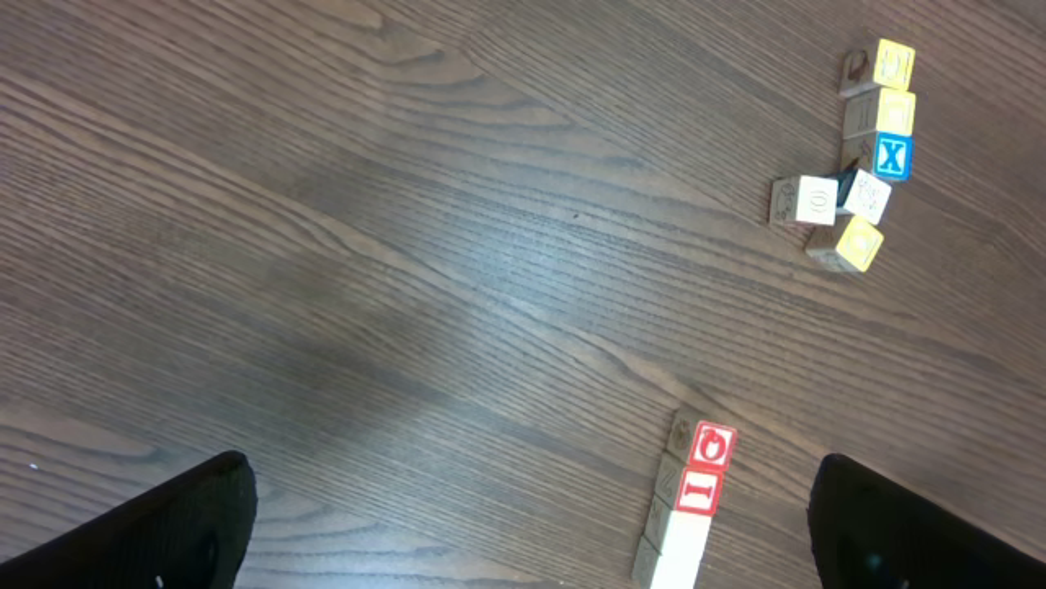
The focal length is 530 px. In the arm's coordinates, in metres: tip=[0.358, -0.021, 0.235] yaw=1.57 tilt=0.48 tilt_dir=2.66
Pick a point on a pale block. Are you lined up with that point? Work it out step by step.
Pale block: at (876, 66)
Where the gripper would land: (432, 335)
Gap right in the picture ≈ 0.296 m
Gap up in the picture ≈ 0.183 m
Picture right, in the arm's axes = (cos(yaw), sin(yaw)) = (cos(1.57), sin(1.57)) = (0.001, 1.000)
Picture up, in the arm's axes = (-sin(yaw), cos(yaw)) = (-1.000, 0.001)
Move = gap right * picture right + gap up * picture up = 0.296 * (0.001, 1.000) + 0.183 * (-1.000, 0.001) = (-0.183, 0.296) m
Target = tip + move = (0.358, -0.021) + (-0.183, 0.296) = (0.175, 0.275) m
Length of the move = sqrt((-0.183)^2 + 0.296^2) = 0.348 m
Lined up (within 0.02 m)? 0.348 >= 0.02, so no
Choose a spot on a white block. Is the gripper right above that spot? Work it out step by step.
White block: at (804, 193)
Where the gripper would land: (432, 335)
Gap right in the picture ≈ 0.241 m
Gap up in the picture ≈ 0.094 m
Picture right, in the arm's axes = (cos(yaw), sin(yaw)) = (cos(1.57), sin(1.57)) = (0.001, 1.000)
Picture up, in the arm's axes = (-sin(yaw), cos(yaw)) = (-1.000, 0.001)
Move = gap right * picture right + gap up * picture up = 0.241 * (0.001, 1.000) + 0.094 * (-1.000, 0.001) = (-0.094, 0.241) m
Target = tip + move = (0.358, -0.021) + (-0.094, 0.241) = (0.264, 0.220) m
Length of the move = sqrt((-0.094)^2 + 0.241^2) = 0.259 m
Lined up (within 0.02 m)? 0.259 >= 0.02, so no
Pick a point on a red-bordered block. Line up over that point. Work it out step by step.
Red-bordered block: at (716, 436)
Where the gripper would land: (432, 335)
Gap right in the picture ≈ 0.181 m
Gap up in the picture ≈ -0.066 m
Picture right, in the arm's axes = (cos(yaw), sin(yaw)) = (cos(1.57), sin(1.57)) = (0.001, 1.000)
Picture up, in the arm's axes = (-sin(yaw), cos(yaw)) = (-1.000, 0.001)
Move = gap right * picture right + gap up * picture up = 0.181 * (0.001, 1.000) + (-0.066) * (-1.000, 0.001) = (0.066, 0.181) m
Target = tip + move = (0.358, -0.021) + (0.066, 0.181) = (0.424, 0.160) m
Length of the move = sqrt(0.066^2 + 0.181^2) = 0.193 m
Lined up to begin with (within 0.02 m)? 0.193 >= 0.02, so no
